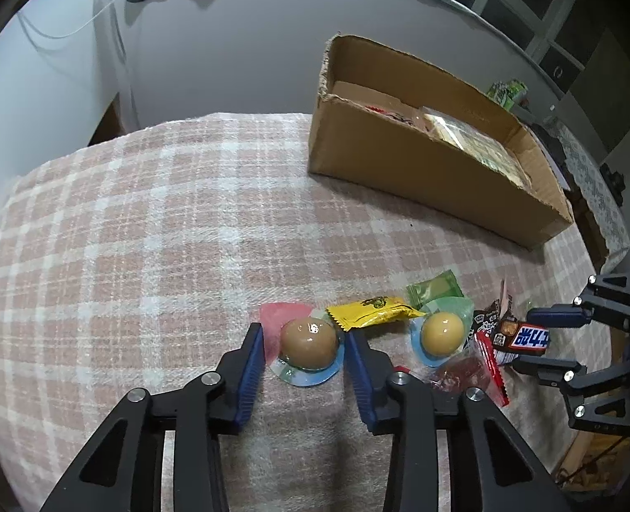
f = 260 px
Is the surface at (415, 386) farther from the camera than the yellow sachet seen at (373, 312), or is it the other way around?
the yellow sachet seen at (373, 312)
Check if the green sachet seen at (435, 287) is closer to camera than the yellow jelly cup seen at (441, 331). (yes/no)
no
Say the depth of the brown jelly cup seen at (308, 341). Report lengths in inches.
4.4 in
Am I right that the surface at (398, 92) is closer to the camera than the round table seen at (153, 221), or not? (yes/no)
no
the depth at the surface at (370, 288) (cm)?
14.5 cm
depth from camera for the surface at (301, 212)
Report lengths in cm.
15.7 cm
